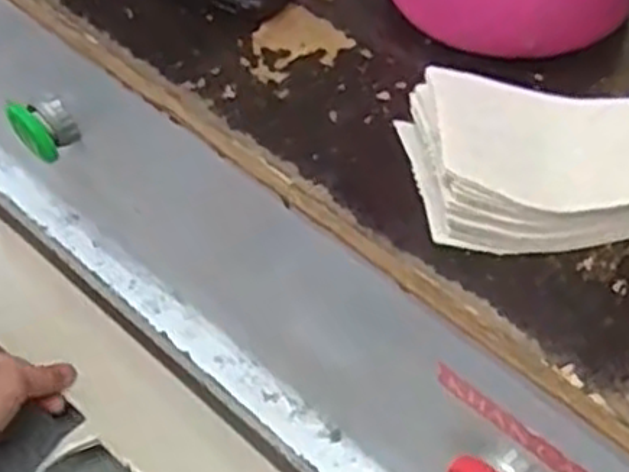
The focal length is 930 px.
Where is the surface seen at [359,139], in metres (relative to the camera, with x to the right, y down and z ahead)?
(0.019, -0.039, 0.384)

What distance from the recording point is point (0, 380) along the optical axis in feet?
2.013

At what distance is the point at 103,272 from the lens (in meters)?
0.631

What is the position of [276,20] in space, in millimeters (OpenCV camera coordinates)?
(-17, -99, 437)

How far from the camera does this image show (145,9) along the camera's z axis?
456mm

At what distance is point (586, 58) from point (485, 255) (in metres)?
0.124

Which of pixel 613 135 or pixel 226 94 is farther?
pixel 226 94

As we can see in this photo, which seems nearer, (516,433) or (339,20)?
(516,433)

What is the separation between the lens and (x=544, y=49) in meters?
0.399

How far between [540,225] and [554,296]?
0.085 ft

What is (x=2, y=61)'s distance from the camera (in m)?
1.010

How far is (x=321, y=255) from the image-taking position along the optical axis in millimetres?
608

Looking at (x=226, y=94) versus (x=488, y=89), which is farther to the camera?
(x=226, y=94)

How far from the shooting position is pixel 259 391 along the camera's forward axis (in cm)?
56.2

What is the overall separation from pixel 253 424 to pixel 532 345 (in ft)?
0.881

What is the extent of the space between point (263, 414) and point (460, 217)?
0.261m

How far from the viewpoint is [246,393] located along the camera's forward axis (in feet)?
1.846

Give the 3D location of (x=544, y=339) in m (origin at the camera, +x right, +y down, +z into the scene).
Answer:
(0.079, 0.035, 0.315)

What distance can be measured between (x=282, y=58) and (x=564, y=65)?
0.407ft

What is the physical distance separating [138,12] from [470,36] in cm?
16.3

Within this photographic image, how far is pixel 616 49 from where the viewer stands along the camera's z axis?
1.368 feet
